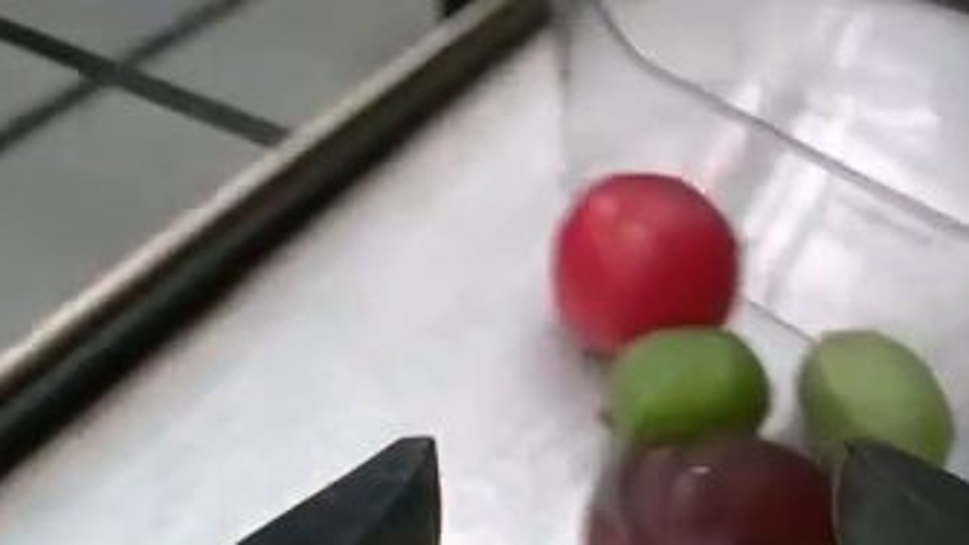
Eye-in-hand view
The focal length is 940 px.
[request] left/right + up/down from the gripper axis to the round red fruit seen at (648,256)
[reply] Go 2cm right and 3cm down.
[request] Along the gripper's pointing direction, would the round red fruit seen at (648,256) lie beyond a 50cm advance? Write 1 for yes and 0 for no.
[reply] 0
